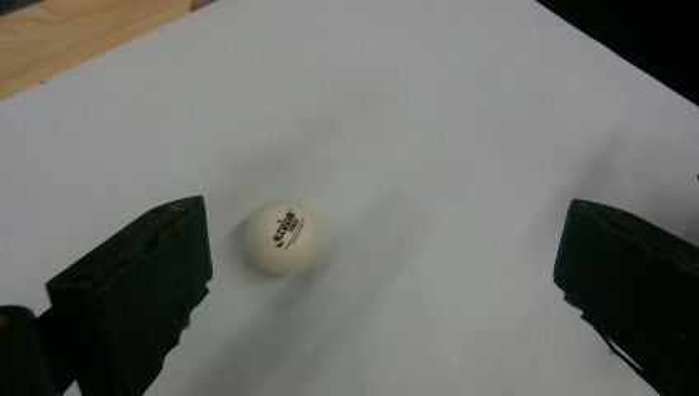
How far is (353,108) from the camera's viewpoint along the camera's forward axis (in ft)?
0.879

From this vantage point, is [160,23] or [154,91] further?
[160,23]

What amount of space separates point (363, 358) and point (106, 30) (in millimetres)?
286

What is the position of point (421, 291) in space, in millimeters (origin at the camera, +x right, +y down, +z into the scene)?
(43, 56, 216)

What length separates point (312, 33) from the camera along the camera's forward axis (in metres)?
0.294

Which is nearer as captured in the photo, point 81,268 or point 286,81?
point 81,268

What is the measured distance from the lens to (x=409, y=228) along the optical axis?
23.3cm

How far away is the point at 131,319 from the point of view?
6.3 centimetres

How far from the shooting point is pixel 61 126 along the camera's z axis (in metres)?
0.218

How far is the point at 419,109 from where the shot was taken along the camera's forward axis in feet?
0.916

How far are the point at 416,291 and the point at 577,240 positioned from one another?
0.142m

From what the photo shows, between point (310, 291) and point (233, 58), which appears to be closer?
point (310, 291)

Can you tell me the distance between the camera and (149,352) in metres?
0.068

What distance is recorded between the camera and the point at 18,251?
0.184m

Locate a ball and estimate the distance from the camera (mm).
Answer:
(281, 238), 175 mm

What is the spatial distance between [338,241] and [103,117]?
0.554 ft

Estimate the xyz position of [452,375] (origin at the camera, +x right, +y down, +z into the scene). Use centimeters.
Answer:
(5.7, 9.8, 19.8)

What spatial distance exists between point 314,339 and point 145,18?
0.263m
